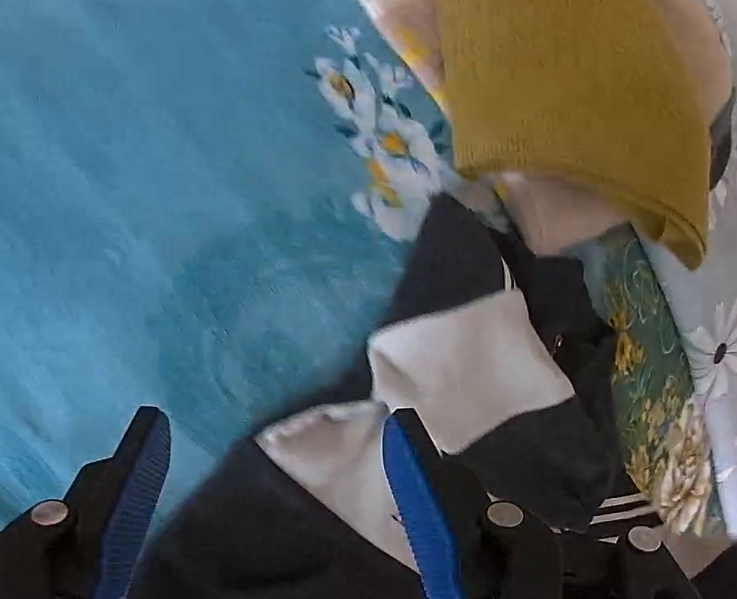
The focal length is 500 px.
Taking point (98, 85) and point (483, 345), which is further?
point (483, 345)

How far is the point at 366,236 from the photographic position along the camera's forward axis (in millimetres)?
378

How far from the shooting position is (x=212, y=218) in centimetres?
32.1

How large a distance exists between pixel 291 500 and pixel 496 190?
31.1 centimetres

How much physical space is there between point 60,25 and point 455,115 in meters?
0.318

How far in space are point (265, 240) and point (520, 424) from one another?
251 millimetres

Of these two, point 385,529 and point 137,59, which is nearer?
point 137,59

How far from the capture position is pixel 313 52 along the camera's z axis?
353 mm

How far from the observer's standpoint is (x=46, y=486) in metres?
0.264

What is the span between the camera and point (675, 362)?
0.654m

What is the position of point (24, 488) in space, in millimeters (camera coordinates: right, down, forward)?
(-221, 135, 256)

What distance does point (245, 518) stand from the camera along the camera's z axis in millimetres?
319

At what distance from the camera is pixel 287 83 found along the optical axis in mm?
343

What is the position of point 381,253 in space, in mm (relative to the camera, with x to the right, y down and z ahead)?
(10, -36, 384)

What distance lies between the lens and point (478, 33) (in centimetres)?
34.2

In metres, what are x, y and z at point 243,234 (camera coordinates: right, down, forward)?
(-0.086, -0.045, 0.332)

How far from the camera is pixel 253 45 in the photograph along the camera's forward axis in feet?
1.079

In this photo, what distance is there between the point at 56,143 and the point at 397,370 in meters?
0.290

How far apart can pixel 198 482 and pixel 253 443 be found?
0.049m

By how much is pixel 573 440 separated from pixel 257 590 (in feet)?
0.926

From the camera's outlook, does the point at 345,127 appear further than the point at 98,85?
Yes
